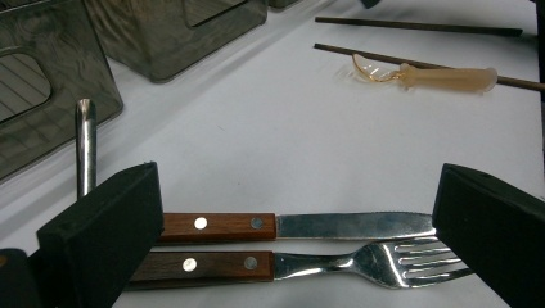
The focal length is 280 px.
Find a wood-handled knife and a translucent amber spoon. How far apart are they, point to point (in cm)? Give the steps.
Wood-handled knife: pixel (289, 226), depth ≈ 14.3 cm
Translucent amber spoon: pixel (424, 76), depth ≈ 23.8 cm
Offset across the image ≈ 16.0 cm
Depth offset = 23.8 - 14.3 = 9.5 cm
Total distance = sqrt(offset across the image^2 + depth offset^2) = sqrt(16.0^2 + 9.5^2) = 18.6 cm
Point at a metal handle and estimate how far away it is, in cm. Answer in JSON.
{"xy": [84, 148], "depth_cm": 14.2}
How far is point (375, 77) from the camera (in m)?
0.248
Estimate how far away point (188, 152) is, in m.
0.175
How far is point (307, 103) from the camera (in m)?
0.217
